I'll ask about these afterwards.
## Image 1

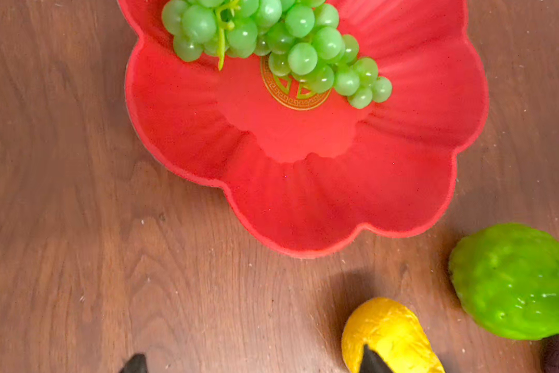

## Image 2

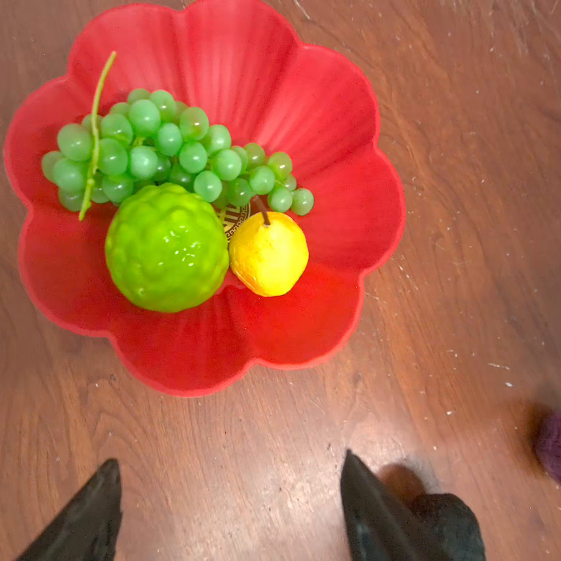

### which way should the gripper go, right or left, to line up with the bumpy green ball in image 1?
right

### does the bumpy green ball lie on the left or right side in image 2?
left

